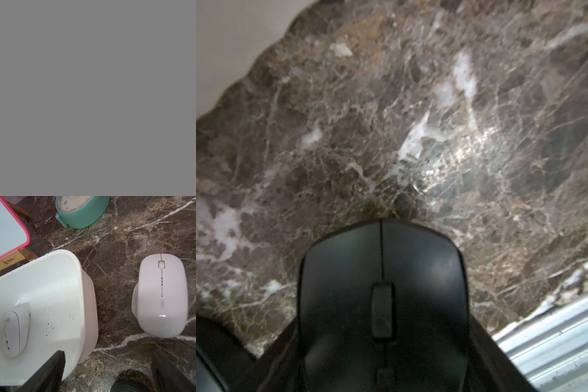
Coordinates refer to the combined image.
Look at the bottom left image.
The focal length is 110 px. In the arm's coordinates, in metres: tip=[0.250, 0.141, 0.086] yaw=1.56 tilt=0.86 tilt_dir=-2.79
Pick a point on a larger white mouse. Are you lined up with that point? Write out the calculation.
Larger white mouse: at (161, 296)
Where the gripper would land if lowered straight down: (126, 348)
Gap right in the image: about 0.052 m
Gap up in the image: about 0.059 m
Image right, in the arm's axes = (cos(yaw), sin(yaw)) = (cos(1.56), sin(1.56)) = (0.011, 1.000)
Image up, in the arm's axes = (-sin(yaw), cos(yaw)) = (-1.000, 0.011)
Move = gap right * image right + gap up * image up = 0.052 * (0.011, 1.000) + 0.059 * (-1.000, 0.011) = (-0.058, 0.053) m
New position = tip + move = (0.250, 0.141) + (-0.058, 0.053) = (0.192, 0.194) m
Distance to move = sqrt((-0.058)^2 + 0.053^2) = 0.079 m
Lined up (within 0.02 m)? 0.079 >= 0.02, so no
